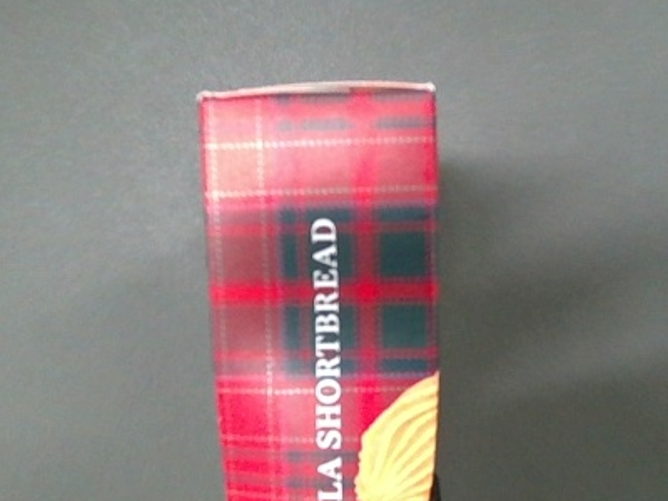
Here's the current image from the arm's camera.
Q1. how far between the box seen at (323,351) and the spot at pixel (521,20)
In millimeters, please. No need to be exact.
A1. 182

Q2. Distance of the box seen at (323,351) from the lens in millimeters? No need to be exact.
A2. 114

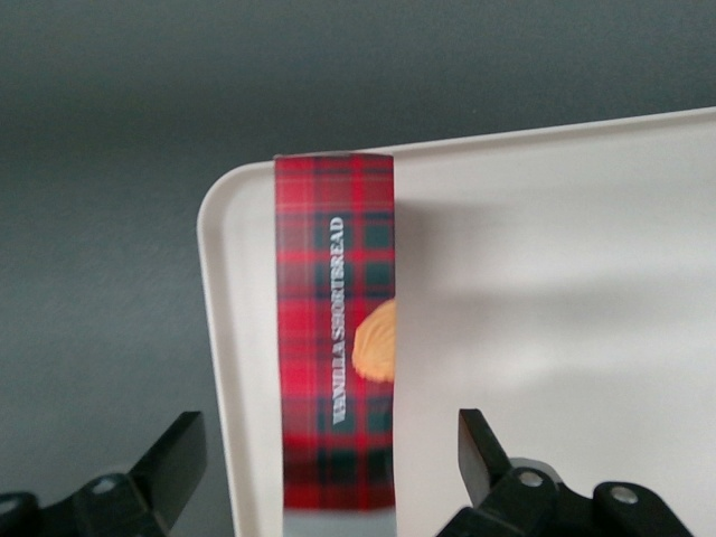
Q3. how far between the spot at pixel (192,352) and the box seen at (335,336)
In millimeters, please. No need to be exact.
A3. 144

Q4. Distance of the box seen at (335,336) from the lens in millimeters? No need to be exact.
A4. 146

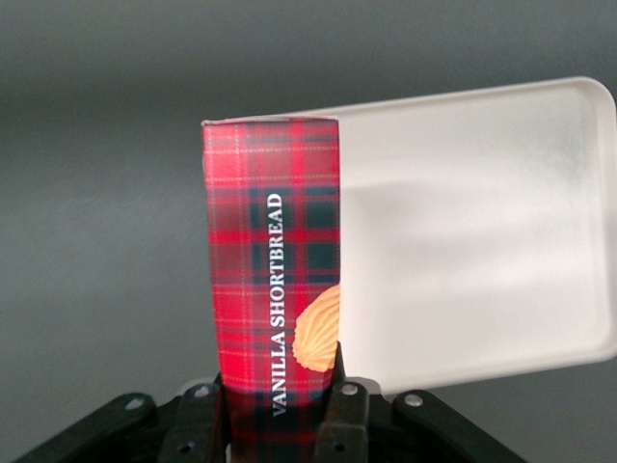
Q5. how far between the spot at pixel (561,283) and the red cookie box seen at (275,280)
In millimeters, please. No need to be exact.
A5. 355

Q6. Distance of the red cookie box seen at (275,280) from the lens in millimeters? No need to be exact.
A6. 118

